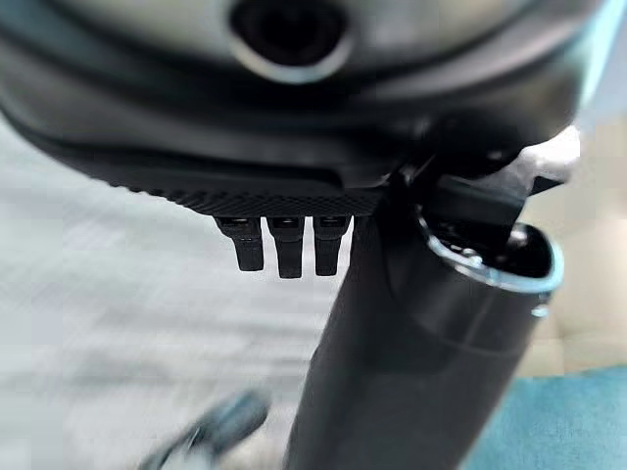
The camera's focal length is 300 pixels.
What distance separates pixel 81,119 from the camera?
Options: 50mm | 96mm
50mm
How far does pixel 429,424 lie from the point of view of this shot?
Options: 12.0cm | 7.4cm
7.4cm
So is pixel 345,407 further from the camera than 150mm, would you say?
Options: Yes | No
No
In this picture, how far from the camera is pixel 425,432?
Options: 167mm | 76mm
76mm
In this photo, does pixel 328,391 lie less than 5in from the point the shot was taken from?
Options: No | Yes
Yes
